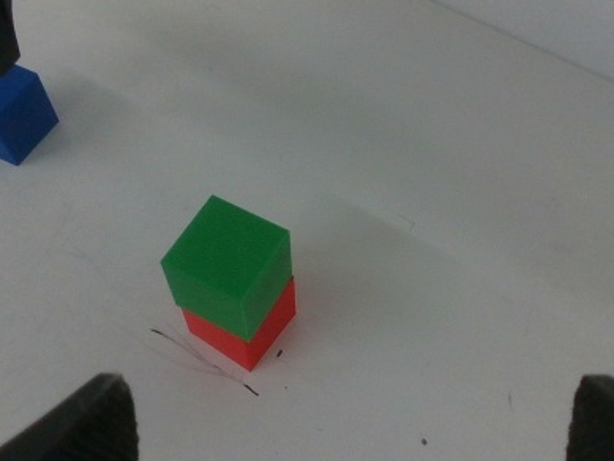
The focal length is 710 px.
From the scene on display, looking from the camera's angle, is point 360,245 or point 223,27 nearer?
point 360,245

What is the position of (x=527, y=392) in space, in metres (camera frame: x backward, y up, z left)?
(-0.441, -0.100, -0.136)

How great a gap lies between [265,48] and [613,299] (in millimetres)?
350

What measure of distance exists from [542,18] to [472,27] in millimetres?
62

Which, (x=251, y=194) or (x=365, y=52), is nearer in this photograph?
(x=251, y=194)

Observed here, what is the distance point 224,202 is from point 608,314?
0.265 meters

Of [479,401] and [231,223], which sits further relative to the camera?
[479,401]

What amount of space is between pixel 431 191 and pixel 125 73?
281 millimetres

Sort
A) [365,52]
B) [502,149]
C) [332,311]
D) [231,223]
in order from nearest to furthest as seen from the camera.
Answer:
[231,223] < [332,311] < [502,149] < [365,52]

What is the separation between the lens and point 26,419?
43.7cm

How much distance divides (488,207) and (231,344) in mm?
218

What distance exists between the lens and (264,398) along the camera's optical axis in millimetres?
441

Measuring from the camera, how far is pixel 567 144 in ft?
1.831

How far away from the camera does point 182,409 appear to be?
0.438 metres

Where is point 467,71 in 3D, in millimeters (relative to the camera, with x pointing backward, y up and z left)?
(-607, 135, -137)

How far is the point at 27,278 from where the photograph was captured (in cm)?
49.4

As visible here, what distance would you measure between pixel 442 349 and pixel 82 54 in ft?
1.317

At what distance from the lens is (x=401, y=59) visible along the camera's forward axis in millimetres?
617

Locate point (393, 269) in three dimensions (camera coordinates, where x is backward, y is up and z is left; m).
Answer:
(-0.494, -0.027, -0.060)

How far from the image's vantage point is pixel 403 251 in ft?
1.650

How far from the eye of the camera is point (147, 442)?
42.6 cm

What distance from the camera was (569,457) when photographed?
118 mm

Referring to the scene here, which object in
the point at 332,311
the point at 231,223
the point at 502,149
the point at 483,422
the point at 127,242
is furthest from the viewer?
the point at 502,149
